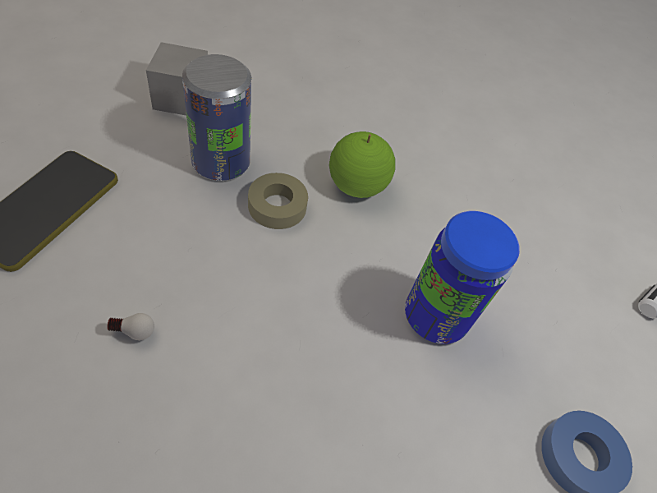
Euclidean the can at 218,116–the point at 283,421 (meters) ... 0.29
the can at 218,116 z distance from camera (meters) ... 0.52
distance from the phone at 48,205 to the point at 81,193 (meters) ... 0.03
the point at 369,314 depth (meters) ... 0.52
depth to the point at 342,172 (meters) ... 0.57
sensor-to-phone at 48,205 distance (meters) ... 0.54
